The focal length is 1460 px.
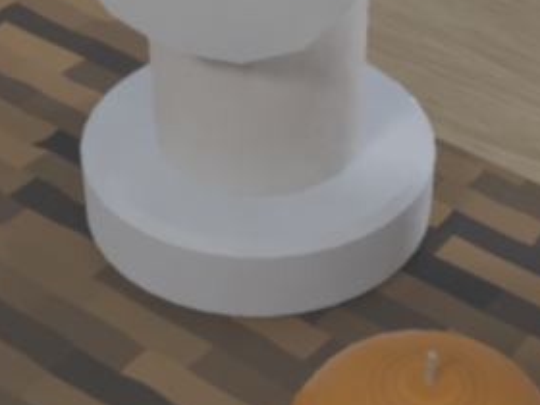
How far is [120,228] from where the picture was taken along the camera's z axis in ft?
1.661

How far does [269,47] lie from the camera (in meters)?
0.443

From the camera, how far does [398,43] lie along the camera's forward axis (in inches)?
78.15

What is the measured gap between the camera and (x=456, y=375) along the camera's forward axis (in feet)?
1.265

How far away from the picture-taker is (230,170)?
50.0cm

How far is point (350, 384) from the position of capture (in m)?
0.389
